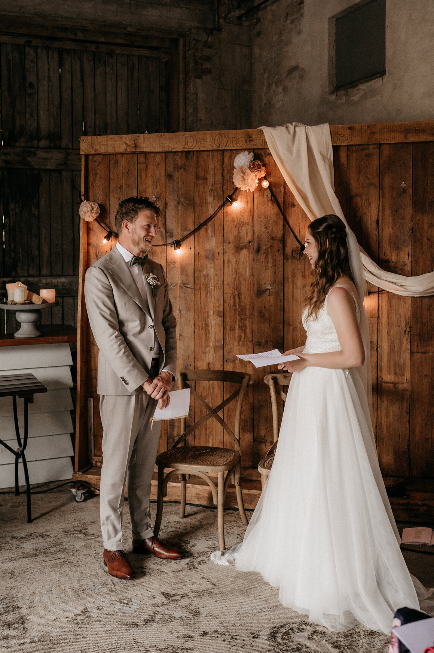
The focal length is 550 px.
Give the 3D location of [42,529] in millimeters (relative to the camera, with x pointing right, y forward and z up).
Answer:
(-1069, 3348, -1245)

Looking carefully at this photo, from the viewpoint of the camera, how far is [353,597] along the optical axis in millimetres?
2342

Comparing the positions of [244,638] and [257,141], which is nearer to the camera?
[244,638]

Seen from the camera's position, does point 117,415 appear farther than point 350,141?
No

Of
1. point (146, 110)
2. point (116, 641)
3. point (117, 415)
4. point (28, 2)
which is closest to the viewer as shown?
point (116, 641)

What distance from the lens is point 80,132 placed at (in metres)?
6.37

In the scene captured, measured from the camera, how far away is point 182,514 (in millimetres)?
3528

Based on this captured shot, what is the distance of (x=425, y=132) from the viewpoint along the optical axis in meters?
3.48

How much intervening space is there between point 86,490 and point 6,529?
1.95 feet

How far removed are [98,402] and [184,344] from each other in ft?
2.58

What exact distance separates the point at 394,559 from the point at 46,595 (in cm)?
162

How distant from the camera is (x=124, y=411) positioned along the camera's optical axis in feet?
9.12

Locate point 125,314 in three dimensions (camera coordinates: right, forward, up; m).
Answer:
(-0.47, 2.78, 0.06)

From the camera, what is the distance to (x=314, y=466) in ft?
8.16

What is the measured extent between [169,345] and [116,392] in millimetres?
471

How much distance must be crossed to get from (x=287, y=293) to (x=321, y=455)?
60.3 inches

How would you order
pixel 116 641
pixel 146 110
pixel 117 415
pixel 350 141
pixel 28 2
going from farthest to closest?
pixel 146 110
pixel 28 2
pixel 350 141
pixel 117 415
pixel 116 641

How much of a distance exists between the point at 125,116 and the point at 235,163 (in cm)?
330

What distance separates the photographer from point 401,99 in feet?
13.7

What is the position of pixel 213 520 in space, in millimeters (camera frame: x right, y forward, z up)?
(-23, 3498, -1246)

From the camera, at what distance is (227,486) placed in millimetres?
3633

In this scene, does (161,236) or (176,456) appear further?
(161,236)

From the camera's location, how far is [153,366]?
2.94 meters
